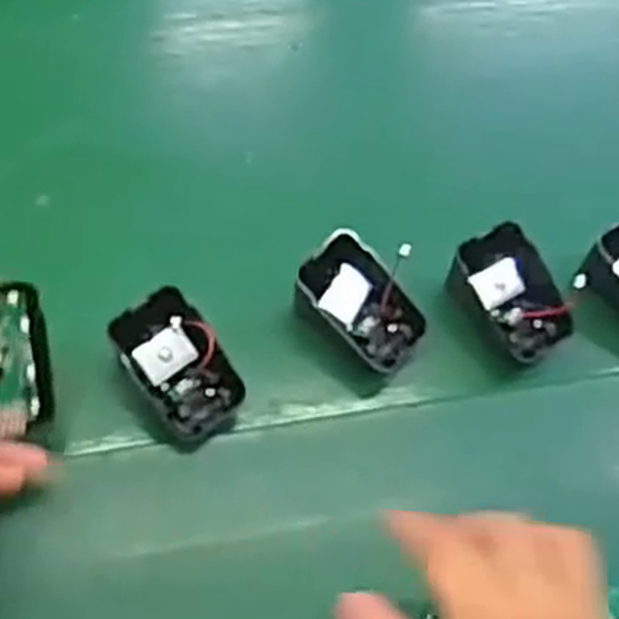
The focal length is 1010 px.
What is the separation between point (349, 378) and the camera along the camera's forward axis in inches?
21.35

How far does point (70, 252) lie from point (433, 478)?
0.229 metres

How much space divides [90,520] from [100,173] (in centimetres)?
19.7

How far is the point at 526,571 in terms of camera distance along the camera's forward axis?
0.384 metres

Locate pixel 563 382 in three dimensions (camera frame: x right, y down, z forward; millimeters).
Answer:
(132, 37, 539)

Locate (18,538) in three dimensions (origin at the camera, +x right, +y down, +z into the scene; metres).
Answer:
(-0.135, 0.105, 0.470)

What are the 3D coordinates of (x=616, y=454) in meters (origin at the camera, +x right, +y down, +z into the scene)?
(0.155, 0.072, 0.528)

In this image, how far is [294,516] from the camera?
489mm

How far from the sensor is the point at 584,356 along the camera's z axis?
0.545m

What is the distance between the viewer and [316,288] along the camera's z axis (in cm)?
52.1

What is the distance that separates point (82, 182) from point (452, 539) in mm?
296

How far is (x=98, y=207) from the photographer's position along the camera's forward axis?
1.839ft

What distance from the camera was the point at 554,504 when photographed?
51.7 cm

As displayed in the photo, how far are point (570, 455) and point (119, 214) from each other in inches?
10.78

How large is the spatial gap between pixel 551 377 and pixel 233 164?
216mm

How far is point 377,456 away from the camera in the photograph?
502 millimetres

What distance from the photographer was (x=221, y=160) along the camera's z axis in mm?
590
